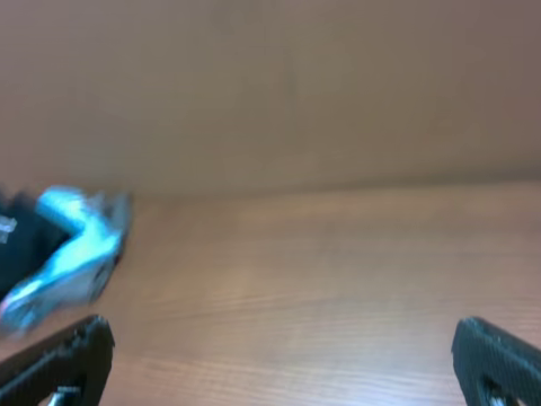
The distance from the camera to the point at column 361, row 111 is 62.6 cm.
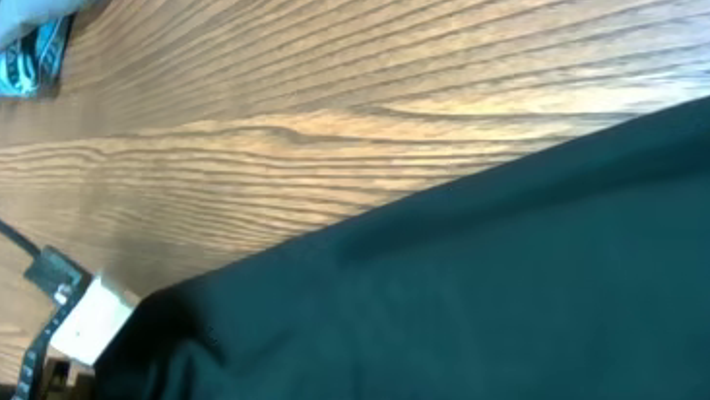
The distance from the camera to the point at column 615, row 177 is 21.5 cm.
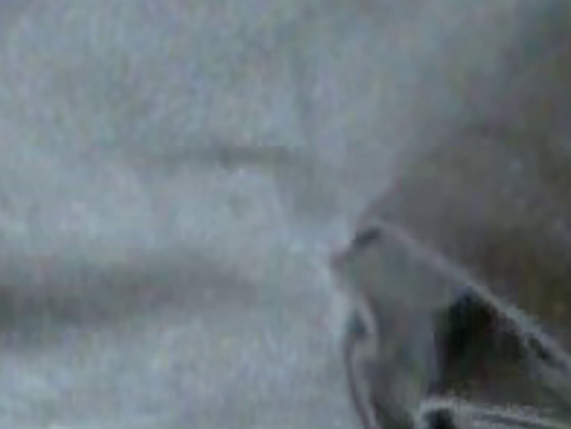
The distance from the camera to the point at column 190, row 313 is 17.2 cm.
